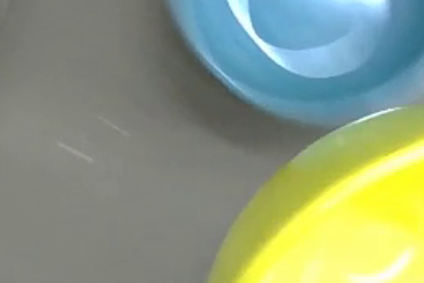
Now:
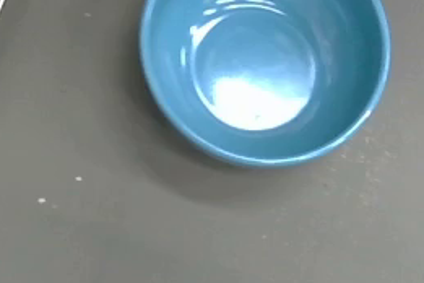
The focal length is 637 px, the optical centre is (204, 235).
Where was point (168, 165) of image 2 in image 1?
[218, 110]
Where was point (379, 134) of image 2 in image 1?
out of view
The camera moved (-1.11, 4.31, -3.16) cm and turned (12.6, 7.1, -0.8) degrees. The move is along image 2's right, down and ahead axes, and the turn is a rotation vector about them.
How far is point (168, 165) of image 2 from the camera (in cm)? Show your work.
In image 1: (218, 110)
Lens distortion: small
Corrected for the turn = (218, 110) rotated by (-12.6, -7.1, 0.8) degrees = (140, 251)
Parallax in y = 251 - 165 = 86 px
Pixels from centre = 251 - 235 = 16 px
Depth = (focal length * move down - pixels from centre * move ahead) / parallax = (637 * 4.31 - 16 * (-3.16)) / 86 = (2745.47 - (-50.56)) / 86 = 2796.03 / 86 = 32.5 cm
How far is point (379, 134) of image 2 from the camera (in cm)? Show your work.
In image 1: out of view, so can't triangulate
Depth by eye: about 33.7 cm
